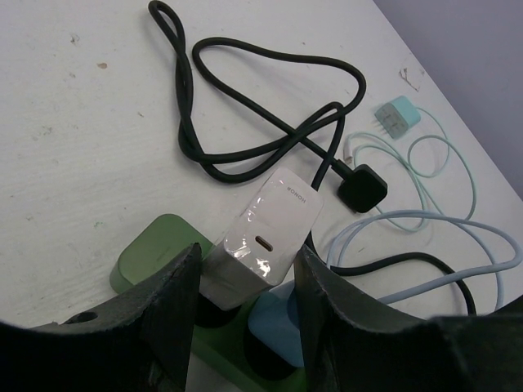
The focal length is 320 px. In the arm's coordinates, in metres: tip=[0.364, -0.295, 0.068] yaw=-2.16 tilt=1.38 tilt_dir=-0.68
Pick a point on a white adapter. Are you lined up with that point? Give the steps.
White adapter: pixel (251, 261)
Spot straight below the gripper: (249, 251)
Offset right in the picture ≈ -0.009 m
Offset up in the picture ≈ -0.013 m
Picture right, in the arm's axes = (cos(yaw), sin(yaw)) = (cos(-2.16), sin(-2.16)) = (-0.556, -0.831)
Picture up, in the arm's axes = (-sin(yaw), cos(yaw)) = (0.831, -0.556)
Move = offset right × picture right + offset up × picture up = -0.009 × (-0.556, -0.831) + (-0.013) × (0.831, -0.556) = (-0.006, 0.015) m
New position = tip + move = (0.364, -0.295) + (-0.006, 0.015) = (0.358, -0.280) m
Distance to move = √((-0.006)² + 0.015²) = 0.016 m
Lined up (within 0.02 m)? 0.016 < 0.02, so yes
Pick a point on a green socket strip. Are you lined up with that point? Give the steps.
Green socket strip: pixel (169, 234)
Spot straight below the gripper: (249, 251)
Offset right in the picture ≈ -0.031 m
Offset up in the picture ≈ 0.016 m
Picture right, in the arm's axes = (cos(yaw), sin(yaw)) = (cos(-2.16), sin(-2.16)) = (-0.556, -0.831)
Picture up, in the arm's axes = (-sin(yaw), cos(yaw)) = (0.831, -0.556)
Move = offset right × picture right + offset up × picture up = -0.031 × (-0.556, -0.831) + 0.016 × (0.831, -0.556) = (0.031, 0.017) m
New position = tip + move = (0.364, -0.295) + (0.031, 0.017) = (0.395, -0.278) m
Distance to move = √(0.031² + 0.017²) = 0.035 m
Lined up (within 0.02 m)? 0.035 ≥ 0.02, so no
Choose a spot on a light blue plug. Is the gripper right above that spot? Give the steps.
Light blue plug: pixel (398, 114)
Spot straight below the gripper: (249, 251)
Offset right in the picture ≈ 0.211 m
Offset up in the picture ≈ 0.221 m
Picture right, in the arm's axes = (cos(yaw), sin(yaw)) = (cos(-2.16), sin(-2.16)) = (-0.556, -0.831)
Picture up, in the arm's axes = (-sin(yaw), cos(yaw)) = (0.831, -0.556)
Move = offset right × picture right + offset up × picture up = 0.211 × (-0.556, -0.831) + 0.221 × (0.831, -0.556) = (0.066, -0.298) m
New position = tip + move = (0.364, -0.295) + (0.066, -0.298) = (0.430, -0.593) m
Distance to move = √(0.066² + (-0.298)²) = 0.305 m
Lined up (within 0.02 m)? 0.305 ≥ 0.02, so no
